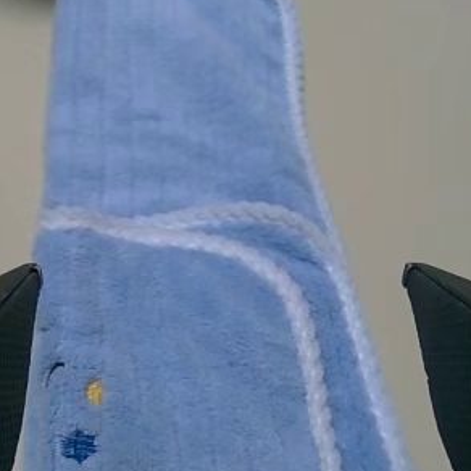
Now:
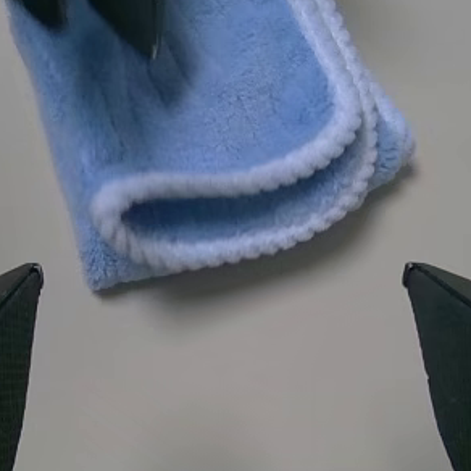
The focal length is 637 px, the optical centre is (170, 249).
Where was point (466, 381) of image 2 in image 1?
on the gripper
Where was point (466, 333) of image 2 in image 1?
on the gripper
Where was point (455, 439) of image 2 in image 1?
on the gripper
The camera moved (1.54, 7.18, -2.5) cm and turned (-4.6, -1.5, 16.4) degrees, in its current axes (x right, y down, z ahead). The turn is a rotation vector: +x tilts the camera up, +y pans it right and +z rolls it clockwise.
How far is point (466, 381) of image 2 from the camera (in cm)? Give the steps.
Match in image 1: it moves with the camera, so can't triangulate
Depth: about 9.9 cm
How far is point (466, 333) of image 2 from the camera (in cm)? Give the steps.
Match in image 1: it moves with the camera, so can't triangulate
Depth: about 10.0 cm
